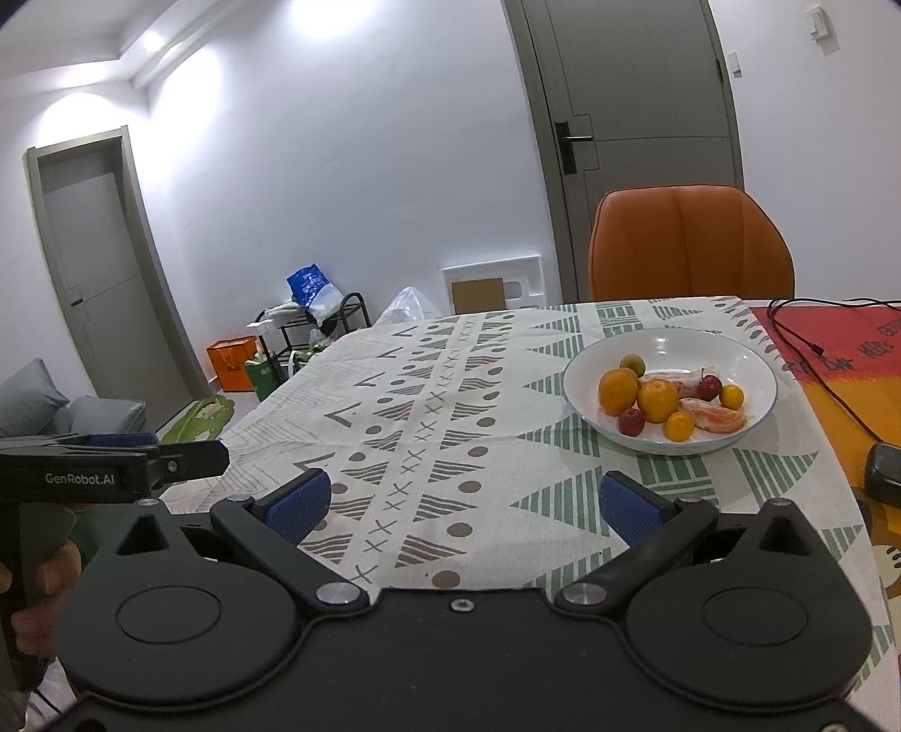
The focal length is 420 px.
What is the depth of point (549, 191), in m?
1.670
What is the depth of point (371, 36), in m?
1.465
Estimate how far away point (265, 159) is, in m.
1.884
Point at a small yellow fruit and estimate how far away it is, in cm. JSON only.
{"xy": [730, 397], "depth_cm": 32.8}
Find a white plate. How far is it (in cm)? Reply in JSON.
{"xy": [668, 349], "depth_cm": 42.3}
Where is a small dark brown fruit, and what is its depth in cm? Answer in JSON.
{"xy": [630, 423], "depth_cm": 33.9}
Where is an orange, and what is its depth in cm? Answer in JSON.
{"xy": [618, 389], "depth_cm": 36.1}
